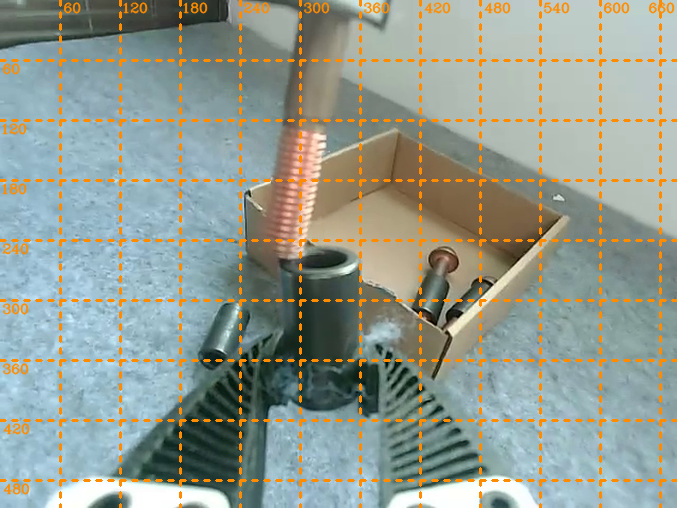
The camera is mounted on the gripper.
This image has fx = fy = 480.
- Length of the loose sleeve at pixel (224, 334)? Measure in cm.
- 4 cm
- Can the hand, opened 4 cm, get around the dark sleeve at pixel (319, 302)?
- Yes
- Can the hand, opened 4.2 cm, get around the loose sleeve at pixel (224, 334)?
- Yes
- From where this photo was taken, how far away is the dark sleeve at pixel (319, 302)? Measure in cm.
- 10 cm
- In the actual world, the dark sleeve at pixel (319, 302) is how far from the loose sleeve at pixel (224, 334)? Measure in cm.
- 17 cm
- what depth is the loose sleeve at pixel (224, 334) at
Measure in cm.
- 25 cm
